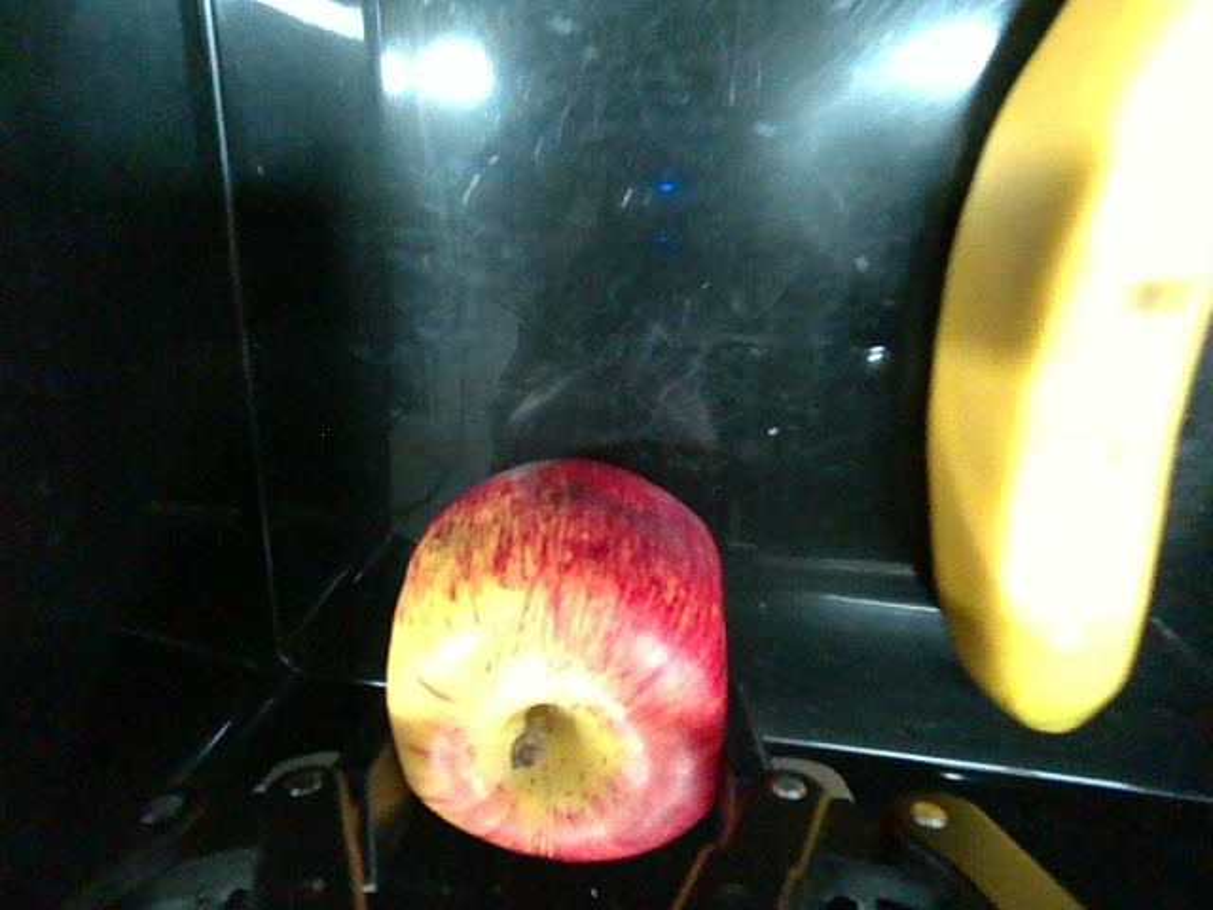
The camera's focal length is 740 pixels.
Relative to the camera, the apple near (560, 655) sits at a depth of 11.9 cm.
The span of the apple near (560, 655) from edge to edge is 6.0 cm.
